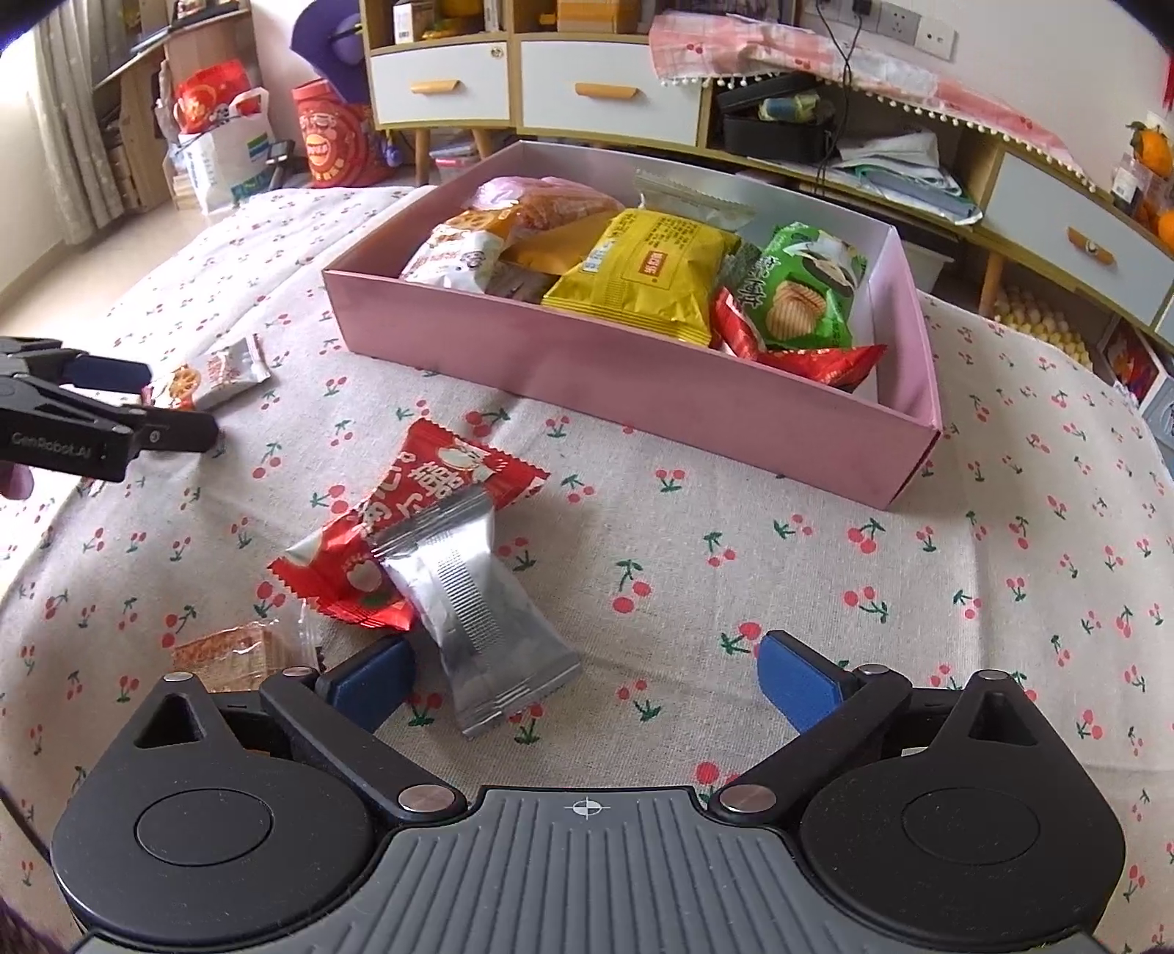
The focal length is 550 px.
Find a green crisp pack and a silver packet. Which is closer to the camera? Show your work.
Green crisp pack: pixel (797, 293), depth ≈ 20.7 cm
Silver packet: pixel (503, 657), depth ≈ 14.0 cm
Compare the depths: 14.0 < 20.7
Closer to the camera: silver packet
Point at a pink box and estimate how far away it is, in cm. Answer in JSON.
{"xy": [768, 419], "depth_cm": 18.0}
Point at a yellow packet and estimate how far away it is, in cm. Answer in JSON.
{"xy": [650, 273], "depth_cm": 18.7}
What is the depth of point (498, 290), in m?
0.220
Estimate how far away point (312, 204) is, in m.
0.368
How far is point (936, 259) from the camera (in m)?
0.827
